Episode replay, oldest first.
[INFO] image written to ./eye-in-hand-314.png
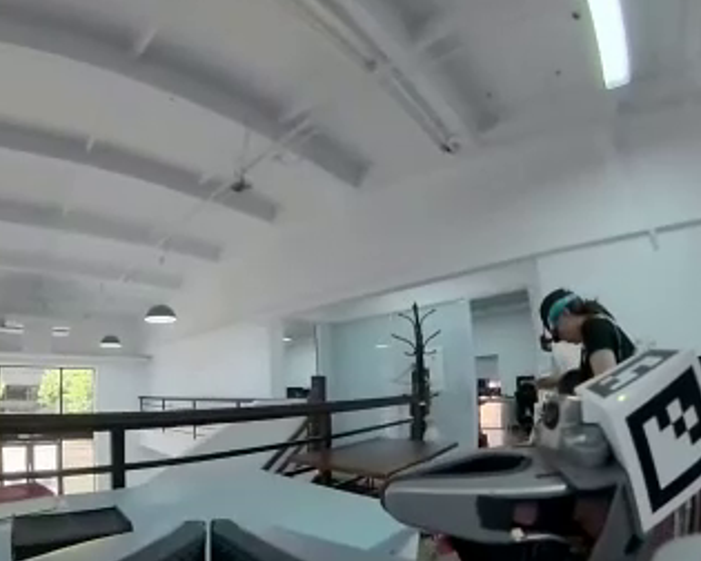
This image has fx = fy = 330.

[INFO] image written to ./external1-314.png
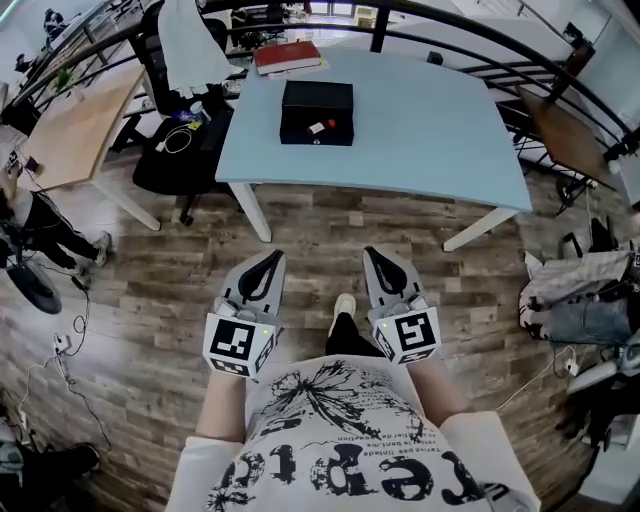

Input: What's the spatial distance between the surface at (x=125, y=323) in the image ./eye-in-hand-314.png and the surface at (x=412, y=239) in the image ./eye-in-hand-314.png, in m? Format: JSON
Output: {"answer_m": 5.68}
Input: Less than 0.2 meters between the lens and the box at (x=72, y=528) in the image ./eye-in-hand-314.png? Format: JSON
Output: {"answer": false}
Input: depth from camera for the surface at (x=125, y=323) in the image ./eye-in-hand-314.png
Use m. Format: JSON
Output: {"answer_m": 5.89}
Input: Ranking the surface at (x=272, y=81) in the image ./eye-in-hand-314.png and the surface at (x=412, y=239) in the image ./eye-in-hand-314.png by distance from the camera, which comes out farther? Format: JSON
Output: {"answer": "surface at (x=412, y=239) in the image ./eye-in-hand-314.png"}
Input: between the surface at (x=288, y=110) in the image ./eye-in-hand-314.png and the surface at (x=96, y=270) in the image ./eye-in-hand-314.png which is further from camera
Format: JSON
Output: {"answer": "surface at (x=96, y=270) in the image ./eye-in-hand-314.png"}
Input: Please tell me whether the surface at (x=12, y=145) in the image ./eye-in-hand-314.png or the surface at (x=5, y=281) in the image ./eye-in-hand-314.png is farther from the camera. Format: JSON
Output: {"answer": "surface at (x=5, y=281) in the image ./eye-in-hand-314.png"}
